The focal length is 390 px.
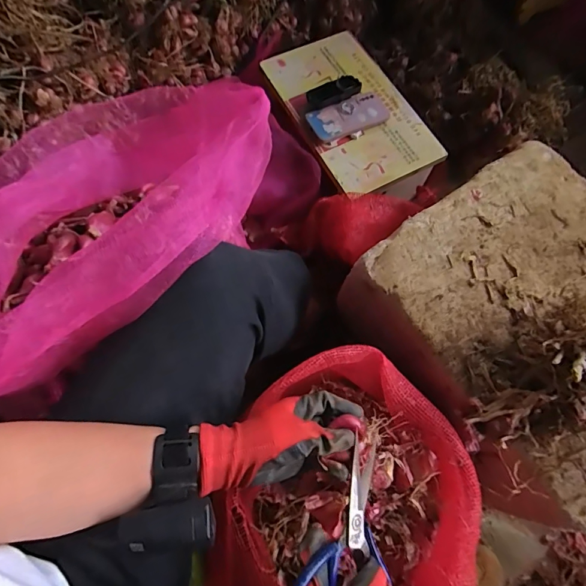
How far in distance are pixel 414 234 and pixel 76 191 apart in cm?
44.9

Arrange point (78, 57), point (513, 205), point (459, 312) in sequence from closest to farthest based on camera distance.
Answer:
point (459, 312) → point (513, 205) → point (78, 57)

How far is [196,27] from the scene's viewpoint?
0.850 meters

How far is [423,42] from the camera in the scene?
108.5 cm

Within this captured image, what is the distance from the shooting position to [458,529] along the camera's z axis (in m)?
0.437

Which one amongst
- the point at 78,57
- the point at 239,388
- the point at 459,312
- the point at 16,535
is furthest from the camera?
the point at 78,57

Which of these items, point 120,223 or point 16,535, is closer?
point 16,535

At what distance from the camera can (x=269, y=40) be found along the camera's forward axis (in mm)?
922

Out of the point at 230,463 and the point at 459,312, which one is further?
the point at 459,312

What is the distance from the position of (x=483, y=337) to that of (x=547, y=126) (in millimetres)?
719

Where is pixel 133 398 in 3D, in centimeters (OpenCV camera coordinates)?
(-14.4, 9.5, 35.4)

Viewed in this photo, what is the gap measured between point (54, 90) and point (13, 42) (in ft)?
0.394

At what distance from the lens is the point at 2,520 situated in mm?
280

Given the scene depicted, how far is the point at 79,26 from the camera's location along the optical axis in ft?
2.742

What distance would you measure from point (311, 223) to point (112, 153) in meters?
0.410

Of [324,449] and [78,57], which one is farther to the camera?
[78,57]

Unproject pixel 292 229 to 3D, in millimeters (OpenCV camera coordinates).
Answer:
(-2, -132, 814)

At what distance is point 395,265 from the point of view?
0.574 m

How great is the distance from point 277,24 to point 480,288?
0.808 m

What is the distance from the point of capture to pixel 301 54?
0.888 metres

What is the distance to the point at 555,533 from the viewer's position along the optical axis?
2.451ft

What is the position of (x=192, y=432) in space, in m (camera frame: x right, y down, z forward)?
(-0.090, 0.124, 0.349)

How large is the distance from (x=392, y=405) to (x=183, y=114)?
43.6 cm
